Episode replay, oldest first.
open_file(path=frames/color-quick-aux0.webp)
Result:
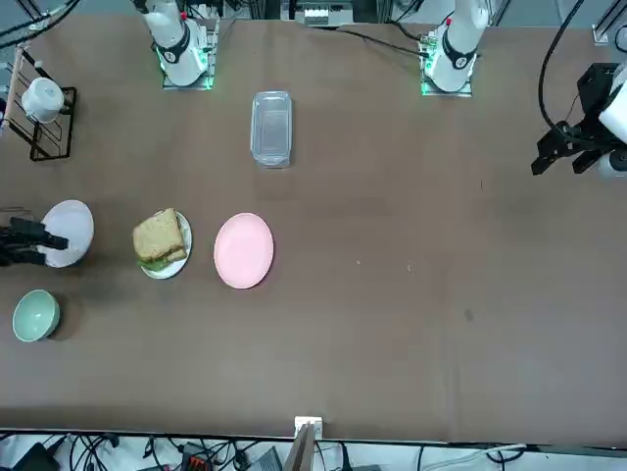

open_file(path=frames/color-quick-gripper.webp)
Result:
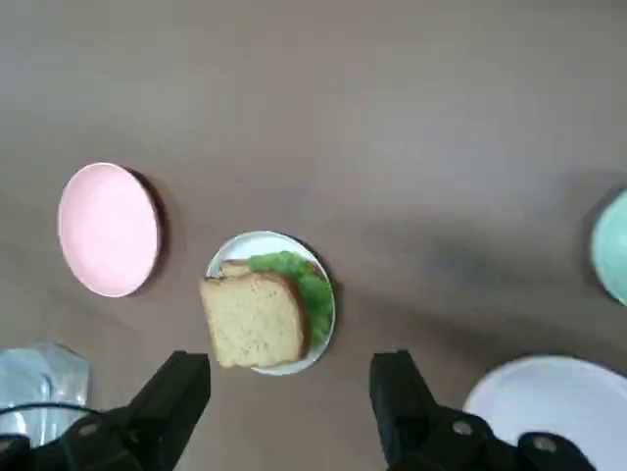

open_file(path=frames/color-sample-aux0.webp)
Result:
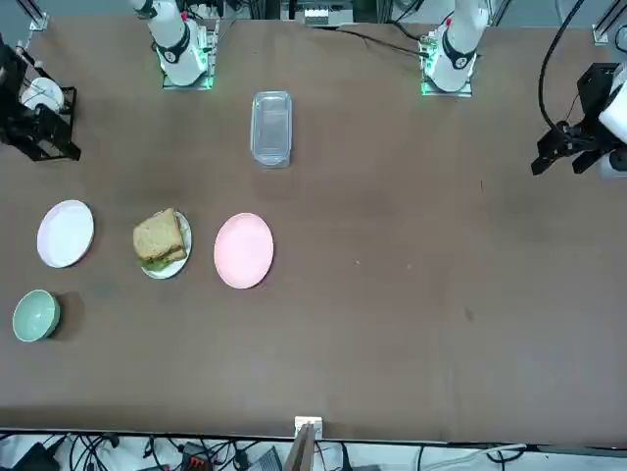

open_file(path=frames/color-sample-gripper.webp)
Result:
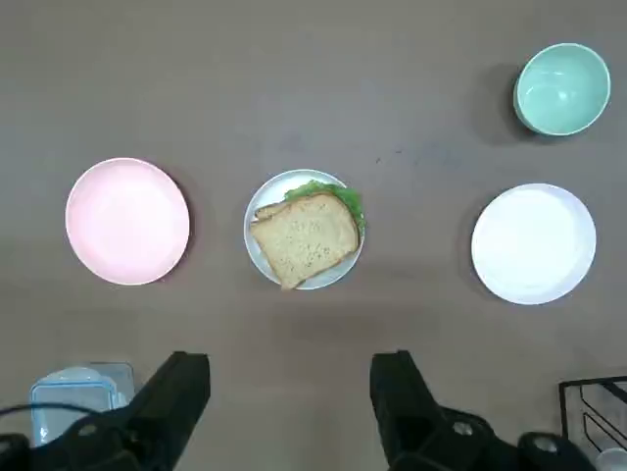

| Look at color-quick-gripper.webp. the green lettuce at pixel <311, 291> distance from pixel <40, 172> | 533 millimetres |
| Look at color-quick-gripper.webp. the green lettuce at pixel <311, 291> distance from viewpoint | 435 millimetres |
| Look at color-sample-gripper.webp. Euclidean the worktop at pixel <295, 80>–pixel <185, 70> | 173 millimetres |
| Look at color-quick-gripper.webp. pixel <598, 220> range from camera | 358 millimetres |
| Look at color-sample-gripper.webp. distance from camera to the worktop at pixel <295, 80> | 576 millimetres |
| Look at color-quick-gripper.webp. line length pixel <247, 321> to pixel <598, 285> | 362 millimetres |
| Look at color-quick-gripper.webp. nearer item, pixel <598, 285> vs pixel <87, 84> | Pixel <598, 285> |
